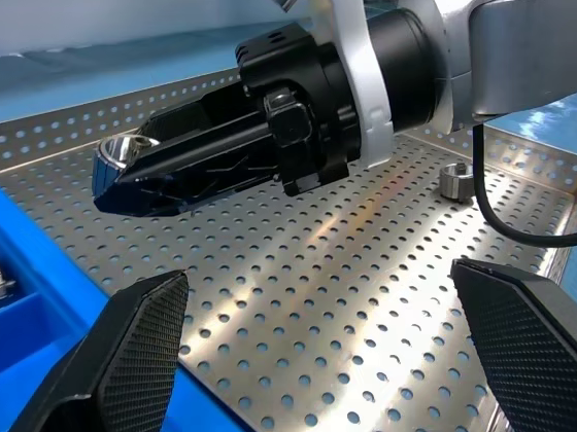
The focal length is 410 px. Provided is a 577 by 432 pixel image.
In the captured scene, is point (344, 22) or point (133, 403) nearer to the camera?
point (133, 403)

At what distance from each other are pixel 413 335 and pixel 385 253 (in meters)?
0.073

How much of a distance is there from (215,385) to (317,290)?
0.300ft

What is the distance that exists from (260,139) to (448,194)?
273mm

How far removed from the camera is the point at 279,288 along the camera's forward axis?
0.267 metres

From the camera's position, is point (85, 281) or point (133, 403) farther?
point (85, 281)

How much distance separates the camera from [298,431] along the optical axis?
0.632 feet

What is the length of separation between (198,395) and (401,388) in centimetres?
13.3

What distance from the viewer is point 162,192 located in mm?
149

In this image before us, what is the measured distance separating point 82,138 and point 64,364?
37.3 cm

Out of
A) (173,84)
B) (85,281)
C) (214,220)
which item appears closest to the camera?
(85,281)

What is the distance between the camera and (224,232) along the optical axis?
0.990 ft

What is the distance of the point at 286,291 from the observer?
268 millimetres

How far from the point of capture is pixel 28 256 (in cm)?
17.9

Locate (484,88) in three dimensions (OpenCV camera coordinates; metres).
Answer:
(0.070, -0.045, 0.145)

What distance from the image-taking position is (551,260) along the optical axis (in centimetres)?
31.5

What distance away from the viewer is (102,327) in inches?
2.86

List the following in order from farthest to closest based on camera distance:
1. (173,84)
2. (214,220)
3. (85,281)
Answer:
(173,84)
(214,220)
(85,281)

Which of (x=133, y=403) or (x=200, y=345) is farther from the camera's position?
(x=200, y=345)

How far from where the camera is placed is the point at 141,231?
0.294 m

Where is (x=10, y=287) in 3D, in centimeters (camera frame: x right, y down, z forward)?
(-15.3, 4.0, 21.8)

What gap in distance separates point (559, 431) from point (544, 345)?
0.014 m

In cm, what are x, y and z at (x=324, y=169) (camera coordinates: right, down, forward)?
(1.3, -1.8, 15.3)
